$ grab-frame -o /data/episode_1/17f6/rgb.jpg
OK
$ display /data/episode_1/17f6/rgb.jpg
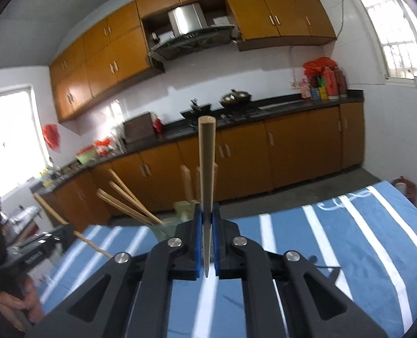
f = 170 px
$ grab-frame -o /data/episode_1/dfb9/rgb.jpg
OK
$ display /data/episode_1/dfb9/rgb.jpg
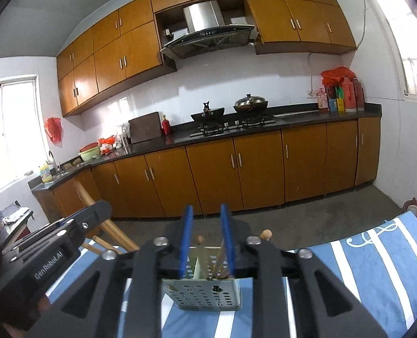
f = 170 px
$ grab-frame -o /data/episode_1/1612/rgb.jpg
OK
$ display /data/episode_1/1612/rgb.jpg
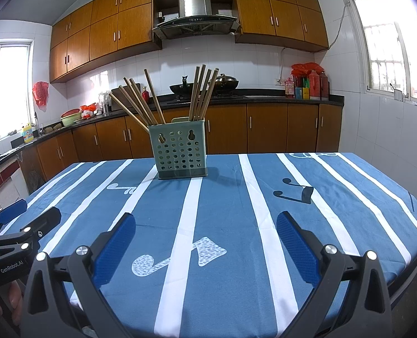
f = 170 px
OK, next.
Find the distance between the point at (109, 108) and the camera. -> 1.8 m or so.
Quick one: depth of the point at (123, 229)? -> It's about 0.1 m away.
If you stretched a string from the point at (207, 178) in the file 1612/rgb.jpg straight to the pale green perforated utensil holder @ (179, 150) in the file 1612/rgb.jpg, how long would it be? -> My estimate is 0.1 m.
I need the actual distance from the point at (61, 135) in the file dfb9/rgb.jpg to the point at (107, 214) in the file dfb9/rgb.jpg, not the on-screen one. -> ~2.4 m
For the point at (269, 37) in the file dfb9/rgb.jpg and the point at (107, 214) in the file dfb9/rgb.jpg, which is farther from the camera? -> The point at (269, 37) in the file dfb9/rgb.jpg, by depth.
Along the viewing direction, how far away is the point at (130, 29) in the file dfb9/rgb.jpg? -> About 1.2 m.
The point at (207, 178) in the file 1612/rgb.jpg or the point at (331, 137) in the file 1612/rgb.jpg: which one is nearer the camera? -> The point at (207, 178) in the file 1612/rgb.jpg, it seems.
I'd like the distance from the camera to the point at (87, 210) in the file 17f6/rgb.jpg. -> I'd estimate 1.5 m.
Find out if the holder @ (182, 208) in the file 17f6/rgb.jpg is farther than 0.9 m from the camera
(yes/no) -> no
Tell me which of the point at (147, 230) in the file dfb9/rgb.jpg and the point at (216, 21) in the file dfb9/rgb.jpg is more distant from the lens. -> The point at (147, 230) in the file dfb9/rgb.jpg, I'd say.
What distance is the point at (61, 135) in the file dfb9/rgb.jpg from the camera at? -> It's about 1.6 m away.
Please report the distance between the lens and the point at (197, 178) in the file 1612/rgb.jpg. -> It's about 0.4 m away.
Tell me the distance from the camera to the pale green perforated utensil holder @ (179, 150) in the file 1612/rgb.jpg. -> About 0.4 m from the camera.
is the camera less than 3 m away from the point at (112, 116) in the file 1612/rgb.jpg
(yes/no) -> yes
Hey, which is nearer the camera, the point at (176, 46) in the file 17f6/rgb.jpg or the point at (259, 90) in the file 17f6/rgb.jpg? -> Closer: the point at (176, 46) in the file 17f6/rgb.jpg
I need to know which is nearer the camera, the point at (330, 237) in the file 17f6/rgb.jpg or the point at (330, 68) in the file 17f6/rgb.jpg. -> That would be the point at (330, 237) in the file 17f6/rgb.jpg.
